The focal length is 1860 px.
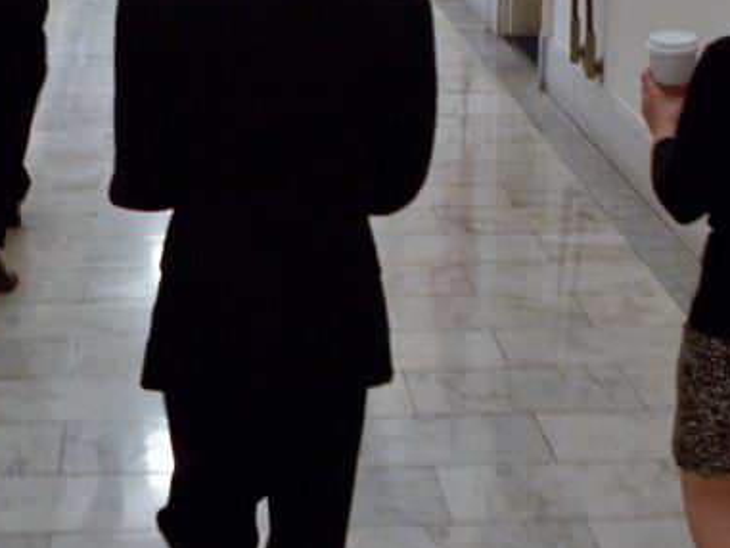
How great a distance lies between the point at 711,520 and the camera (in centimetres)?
314

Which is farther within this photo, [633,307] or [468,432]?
[633,307]

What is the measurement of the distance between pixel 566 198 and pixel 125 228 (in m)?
1.53

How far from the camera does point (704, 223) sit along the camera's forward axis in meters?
5.70

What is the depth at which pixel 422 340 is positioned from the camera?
16.8ft

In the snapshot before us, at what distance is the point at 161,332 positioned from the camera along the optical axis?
2.61m

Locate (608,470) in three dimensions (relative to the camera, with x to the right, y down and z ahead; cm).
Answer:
(55, 45, 430)

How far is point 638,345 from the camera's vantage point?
5.09 m

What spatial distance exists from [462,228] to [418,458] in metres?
1.87

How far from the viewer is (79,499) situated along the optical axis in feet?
13.4

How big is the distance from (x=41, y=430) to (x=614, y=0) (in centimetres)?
330

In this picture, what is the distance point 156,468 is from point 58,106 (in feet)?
12.0

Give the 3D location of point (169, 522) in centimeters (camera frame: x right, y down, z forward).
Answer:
(-29, 37, 277)

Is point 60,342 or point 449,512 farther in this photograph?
point 60,342

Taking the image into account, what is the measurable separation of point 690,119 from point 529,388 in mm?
2056

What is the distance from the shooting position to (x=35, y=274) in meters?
5.60

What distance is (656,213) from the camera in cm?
626

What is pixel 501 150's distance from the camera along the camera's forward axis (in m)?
7.07

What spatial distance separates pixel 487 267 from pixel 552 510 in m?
1.72

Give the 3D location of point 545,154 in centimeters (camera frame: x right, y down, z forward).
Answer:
(67, -45, 703)

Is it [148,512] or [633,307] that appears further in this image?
[633,307]
